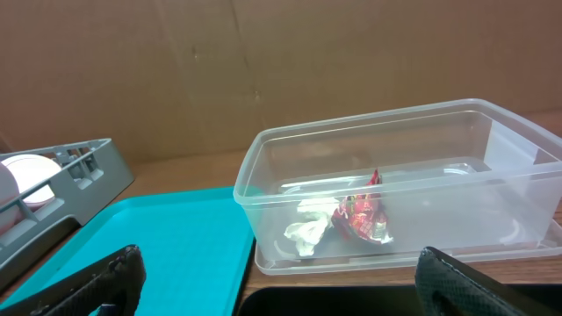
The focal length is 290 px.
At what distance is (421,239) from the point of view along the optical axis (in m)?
0.29

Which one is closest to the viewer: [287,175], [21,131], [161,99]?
[287,175]

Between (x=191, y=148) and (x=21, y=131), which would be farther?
(x=21, y=131)

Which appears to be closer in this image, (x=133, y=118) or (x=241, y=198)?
(x=241, y=198)

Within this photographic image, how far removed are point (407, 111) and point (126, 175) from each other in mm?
556

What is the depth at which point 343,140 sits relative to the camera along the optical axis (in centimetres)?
43.4

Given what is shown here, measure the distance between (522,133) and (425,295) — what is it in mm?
316

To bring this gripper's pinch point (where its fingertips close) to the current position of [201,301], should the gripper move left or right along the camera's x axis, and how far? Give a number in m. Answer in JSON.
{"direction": "left", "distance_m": 0.083}

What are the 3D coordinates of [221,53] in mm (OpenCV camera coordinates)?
(-113, -207, 566)

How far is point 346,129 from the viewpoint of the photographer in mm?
424

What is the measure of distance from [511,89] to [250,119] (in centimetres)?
51.0

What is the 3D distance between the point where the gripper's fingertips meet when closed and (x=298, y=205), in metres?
0.18

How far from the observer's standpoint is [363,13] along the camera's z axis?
1.645 feet

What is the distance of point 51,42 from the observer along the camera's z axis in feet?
1.99

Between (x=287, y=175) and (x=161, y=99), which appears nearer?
(x=287, y=175)

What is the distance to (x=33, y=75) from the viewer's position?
65.4cm

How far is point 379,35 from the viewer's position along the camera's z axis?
0.52 m

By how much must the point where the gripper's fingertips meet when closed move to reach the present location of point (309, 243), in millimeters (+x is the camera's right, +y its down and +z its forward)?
(34, 59, 214)

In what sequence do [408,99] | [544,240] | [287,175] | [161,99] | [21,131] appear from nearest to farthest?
1. [544,240]
2. [287,175]
3. [408,99]
4. [161,99]
5. [21,131]

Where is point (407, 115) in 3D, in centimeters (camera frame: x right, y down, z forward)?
(18.5, -5.9, 40.6)

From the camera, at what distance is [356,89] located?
56.6 centimetres

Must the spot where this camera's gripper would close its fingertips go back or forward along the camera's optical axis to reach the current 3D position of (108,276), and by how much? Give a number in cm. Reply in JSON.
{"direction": "back", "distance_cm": 1.9}

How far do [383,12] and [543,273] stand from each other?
1.429 feet

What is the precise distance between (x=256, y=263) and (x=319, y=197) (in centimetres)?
12.0

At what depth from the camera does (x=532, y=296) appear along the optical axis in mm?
213

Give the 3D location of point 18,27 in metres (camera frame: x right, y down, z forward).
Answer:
(-0.552, -0.275, 0.602)

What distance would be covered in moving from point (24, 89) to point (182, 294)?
0.69 meters
